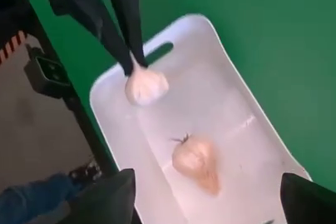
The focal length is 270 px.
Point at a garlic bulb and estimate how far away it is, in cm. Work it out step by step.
Position in the image: (145, 85)
Edge pixels: (128, 78), (162, 96)
Size in pixels = √((162 - 128)² + (96 - 78)²) = 38 px
Real size ≈ 2.8 cm
Distance from the camera = focal length × real size / size in pixels = 270 × 2.8 / 38 = 19.9 cm
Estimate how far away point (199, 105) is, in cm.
31.4
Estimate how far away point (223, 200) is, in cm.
29.3
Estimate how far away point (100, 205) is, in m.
0.07
